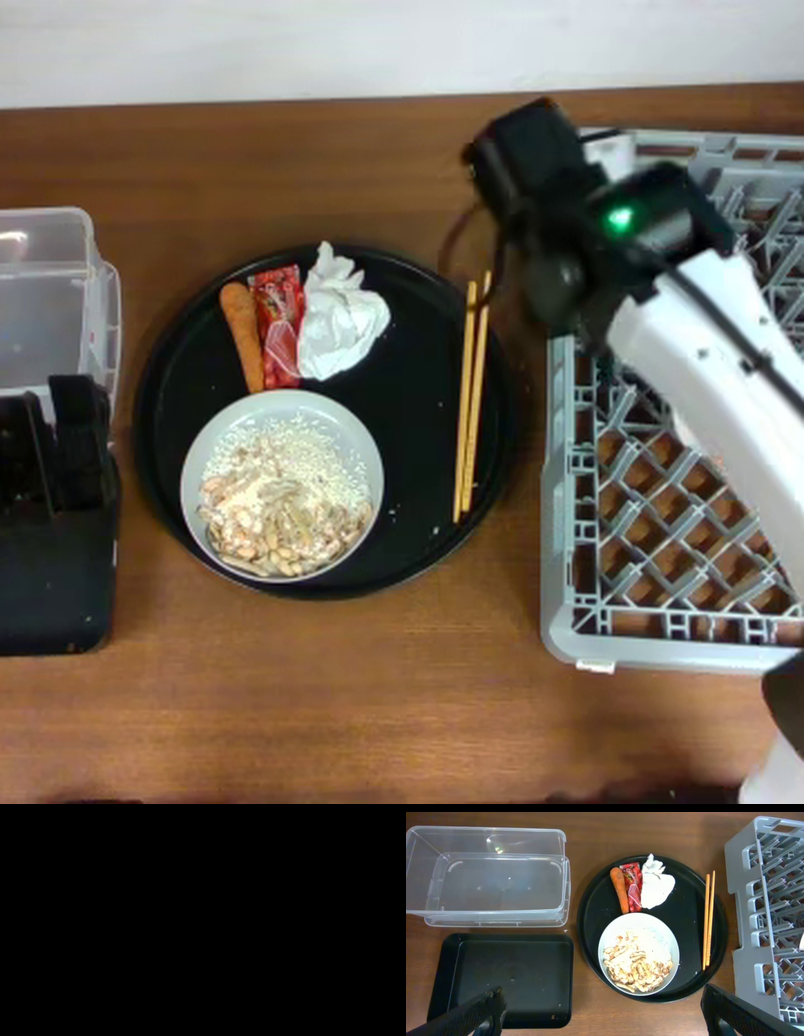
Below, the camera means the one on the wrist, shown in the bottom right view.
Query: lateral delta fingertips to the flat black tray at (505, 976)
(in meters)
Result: 0.224 meters to the left
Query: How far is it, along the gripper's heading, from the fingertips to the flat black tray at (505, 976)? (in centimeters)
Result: about 27.9 centimeters
